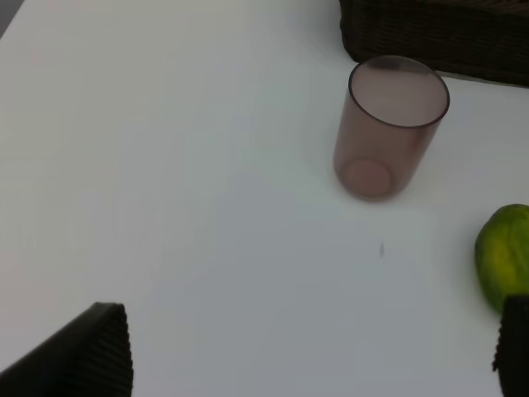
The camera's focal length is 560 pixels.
**Question:** Suppose a light puff of air blows the mauve cup slightly toward the camera's right. Do the mauve cup and the green fruit at (523, 248) end up further apart or closer together?
**Answer:** Closer together.

**Question:** If only the left half of the picture were blacked out, would the mauve cup be mostly blacked out too?
**Answer:** No.

